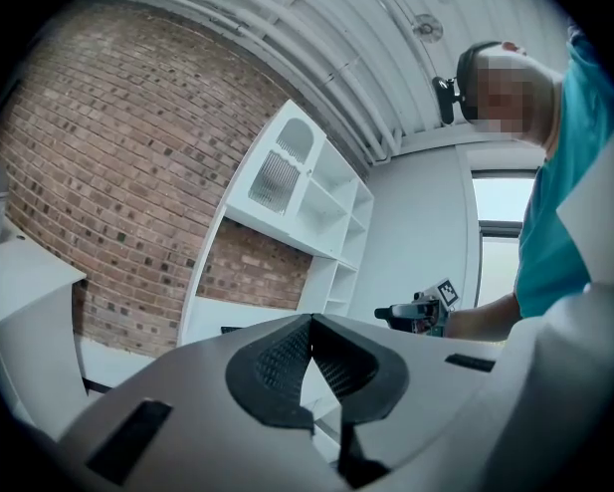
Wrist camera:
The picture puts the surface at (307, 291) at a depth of 1037 millimetres.
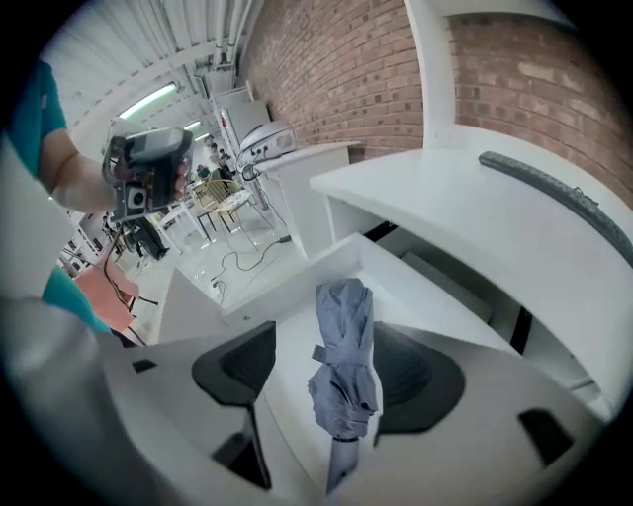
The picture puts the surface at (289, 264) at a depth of 1271 millimetres.
